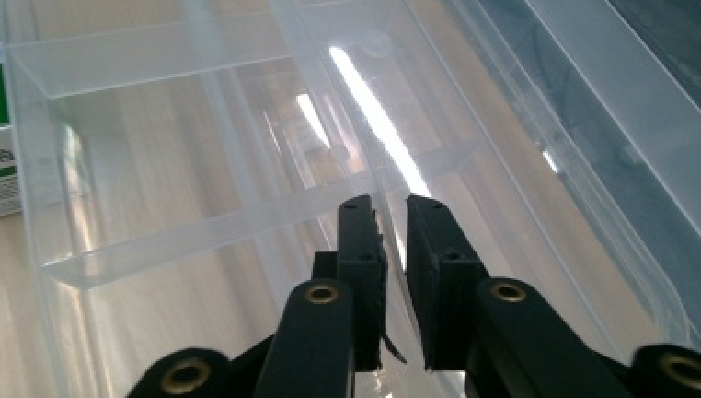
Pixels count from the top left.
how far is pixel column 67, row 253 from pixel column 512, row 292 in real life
26.6 centimeters
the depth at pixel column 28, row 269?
23.3 centimeters
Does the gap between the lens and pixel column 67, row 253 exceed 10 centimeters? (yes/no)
Yes
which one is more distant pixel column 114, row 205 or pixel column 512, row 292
Pixel column 114, row 205
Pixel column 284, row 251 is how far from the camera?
26.7 centimeters
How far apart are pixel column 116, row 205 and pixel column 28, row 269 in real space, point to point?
5.9 centimeters
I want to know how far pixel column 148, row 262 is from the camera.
25.2 centimeters
